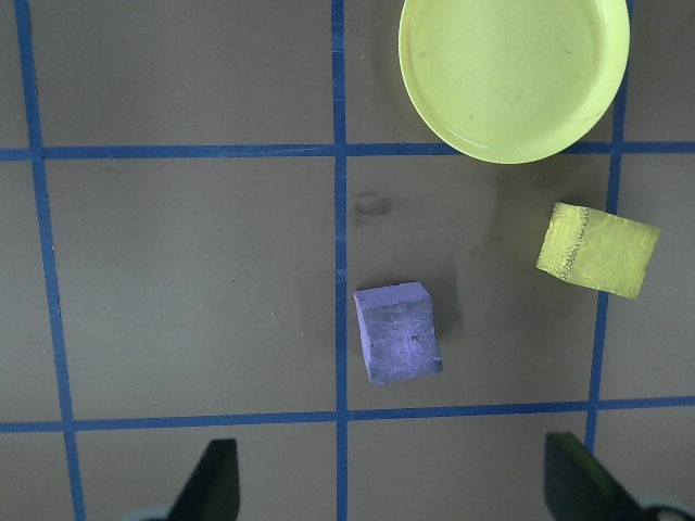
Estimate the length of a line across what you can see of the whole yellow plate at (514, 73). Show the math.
Physical span ≈ 17.3 cm
Edge pixels: (404, 81), (620, 81)
Span in pixels = 620 - 404 = 216 px
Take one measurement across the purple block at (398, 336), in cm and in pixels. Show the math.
Physical span ≈ 7.8 cm
Edge pixels: (390, 286), (405, 380)
Span in pixels = √((405 - 390)² + (380 - 286)²) = 95 px
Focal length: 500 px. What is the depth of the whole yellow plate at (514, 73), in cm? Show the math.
Depth = focal length · physical span / span in pixels = 500 · 17.3 / 216 = 40.0 cm
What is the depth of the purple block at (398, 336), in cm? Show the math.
Depth = focal length · physical span / span in pixels = 500 · 7.8 / 95 = 41.1 cm
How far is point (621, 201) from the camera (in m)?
0.436
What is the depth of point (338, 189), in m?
0.418
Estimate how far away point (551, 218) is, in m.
0.433
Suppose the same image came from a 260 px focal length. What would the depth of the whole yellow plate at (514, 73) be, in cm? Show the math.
Depth = focal length · physical span / span in pixels = 260 · 17.3 / 216 = 20.8 cm
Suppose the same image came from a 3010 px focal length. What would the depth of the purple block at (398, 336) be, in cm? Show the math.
Depth = focal length · physical span / span in pixels = 3010 · 7.8 / 95 = 247.1 cm
